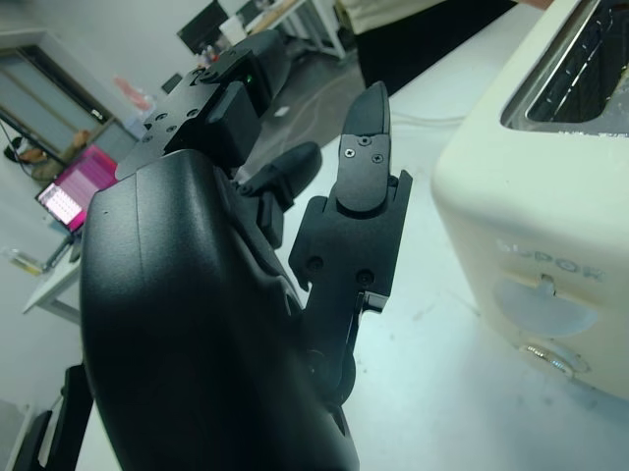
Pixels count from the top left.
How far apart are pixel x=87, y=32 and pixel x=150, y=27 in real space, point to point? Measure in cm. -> Around 63.3 cm.
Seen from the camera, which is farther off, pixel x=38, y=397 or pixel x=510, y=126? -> Pixel x=38, y=397.
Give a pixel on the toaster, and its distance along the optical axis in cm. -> x=550, y=226, 9.7 cm
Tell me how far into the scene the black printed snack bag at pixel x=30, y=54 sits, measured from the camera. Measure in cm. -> Not in view.
